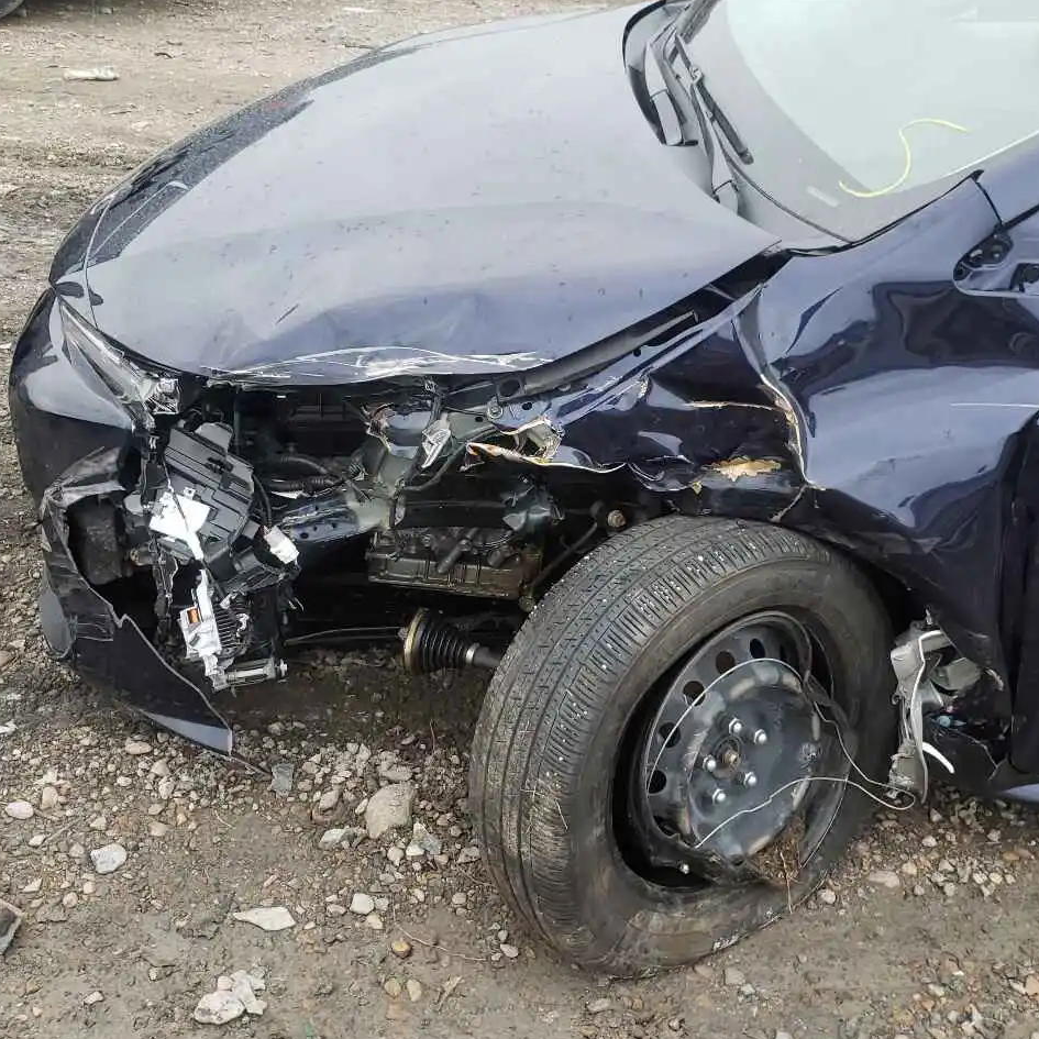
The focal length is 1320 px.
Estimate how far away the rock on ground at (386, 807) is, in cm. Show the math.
Opposite edges: (387, 784), (387, 833)
Physical span ~ 9.6 cm
Apparent span = 833 - 784 = 49 px
Depth = focal length * physical span / apparent span = 1320 * 9.6 / 49 = 258.6 cm
